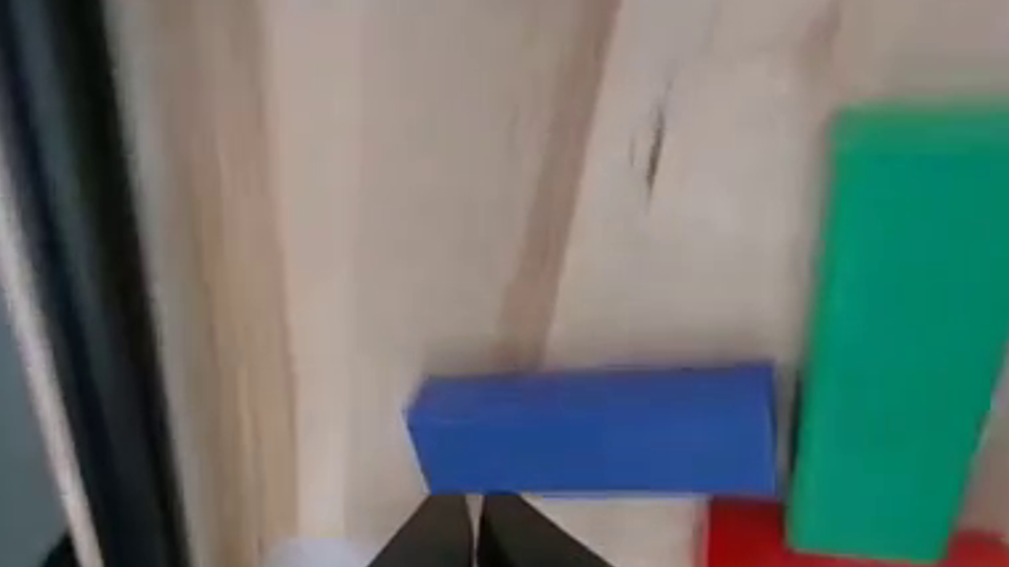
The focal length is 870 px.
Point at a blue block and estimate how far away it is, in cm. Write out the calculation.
Position in the image: (616, 429)
Edges: (411, 429), (773, 429)
Size in the image = 773 - 411 = 362 px
Actual size ~ 7.4 cm
Depth = focal length * actual size / size in the image = 870 * 7.4 / 362 = 17.8 cm
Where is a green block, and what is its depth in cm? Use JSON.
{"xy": [946, 169], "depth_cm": 12.8}
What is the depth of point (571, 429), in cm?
18.0
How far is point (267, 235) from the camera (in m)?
0.191
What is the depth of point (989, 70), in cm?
13.0
